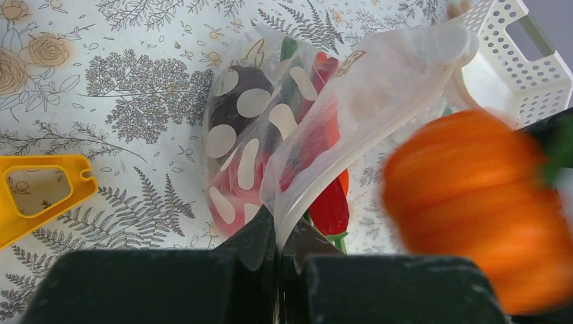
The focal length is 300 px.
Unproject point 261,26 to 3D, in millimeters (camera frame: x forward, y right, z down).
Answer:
(345, -29, -155)

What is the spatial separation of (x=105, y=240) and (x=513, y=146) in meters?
0.290

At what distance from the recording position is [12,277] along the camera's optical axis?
8.82 inches

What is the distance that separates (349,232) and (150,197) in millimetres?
226

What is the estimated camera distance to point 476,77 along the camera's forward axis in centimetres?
51.0

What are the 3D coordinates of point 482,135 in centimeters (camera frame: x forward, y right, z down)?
(12.6, 8.2, -1.1)

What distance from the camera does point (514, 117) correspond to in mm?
521

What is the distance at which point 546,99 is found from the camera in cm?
49.2

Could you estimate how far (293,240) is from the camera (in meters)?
0.090

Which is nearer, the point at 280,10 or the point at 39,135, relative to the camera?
the point at 39,135

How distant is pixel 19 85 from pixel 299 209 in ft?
0.888

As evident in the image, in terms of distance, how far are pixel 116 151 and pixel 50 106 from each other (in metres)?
0.062

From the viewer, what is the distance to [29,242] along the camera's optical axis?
0.231 m

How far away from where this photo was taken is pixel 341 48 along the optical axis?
0.392 metres

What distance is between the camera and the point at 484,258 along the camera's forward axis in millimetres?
115

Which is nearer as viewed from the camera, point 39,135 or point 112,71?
point 39,135

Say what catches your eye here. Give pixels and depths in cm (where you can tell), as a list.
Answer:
- red chili [330,203]
- zipper strip [349,154]: 11.2 cm

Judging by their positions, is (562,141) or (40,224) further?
(40,224)
